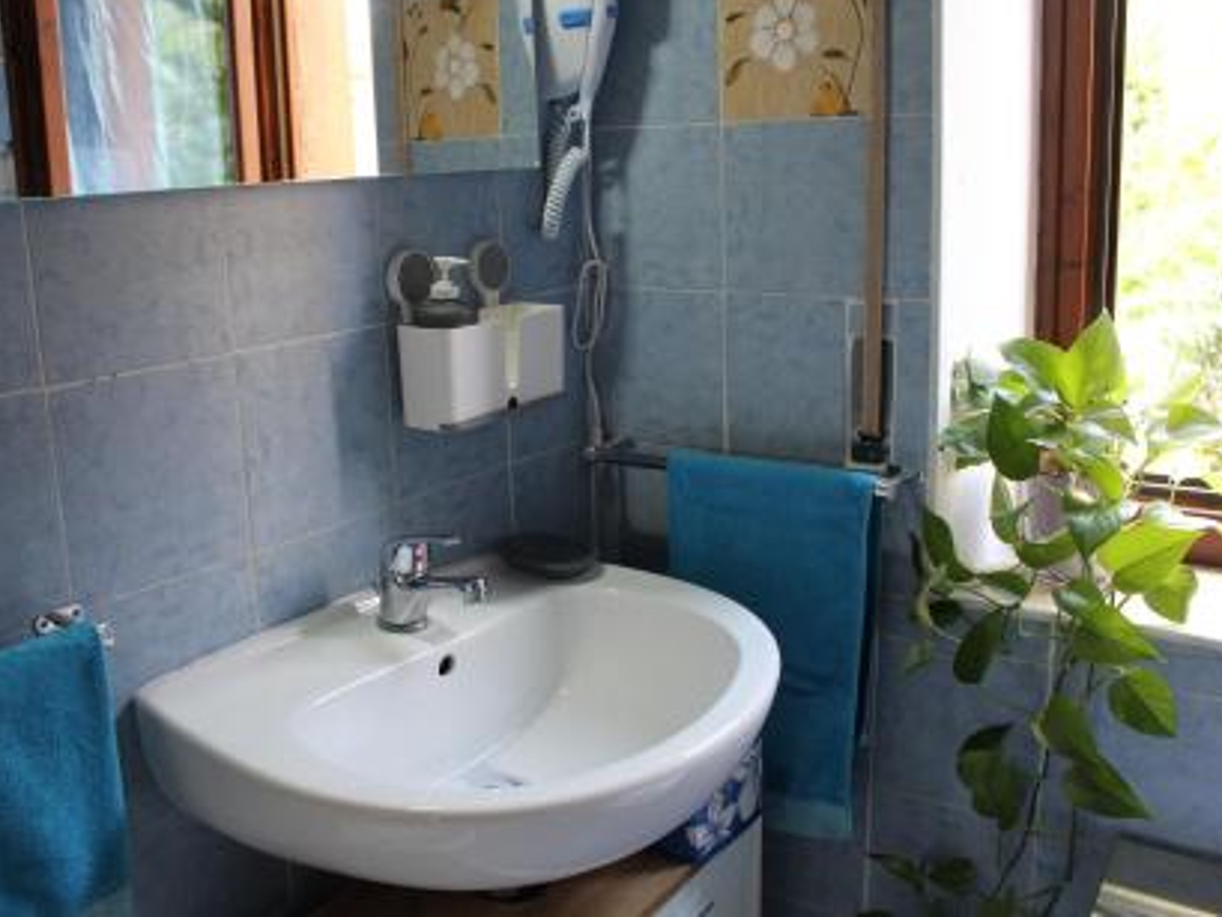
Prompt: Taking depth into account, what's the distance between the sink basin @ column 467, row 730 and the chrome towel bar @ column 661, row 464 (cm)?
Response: 38.0 centimetres

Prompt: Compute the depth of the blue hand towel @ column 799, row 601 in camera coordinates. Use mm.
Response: 2063 millimetres

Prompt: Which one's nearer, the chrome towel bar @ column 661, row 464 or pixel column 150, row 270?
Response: pixel column 150, row 270

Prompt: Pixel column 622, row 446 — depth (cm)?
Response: 222.7 centimetres

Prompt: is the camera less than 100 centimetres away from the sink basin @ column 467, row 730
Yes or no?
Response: no

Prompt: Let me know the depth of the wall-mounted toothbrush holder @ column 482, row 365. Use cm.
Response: 198.7 centimetres

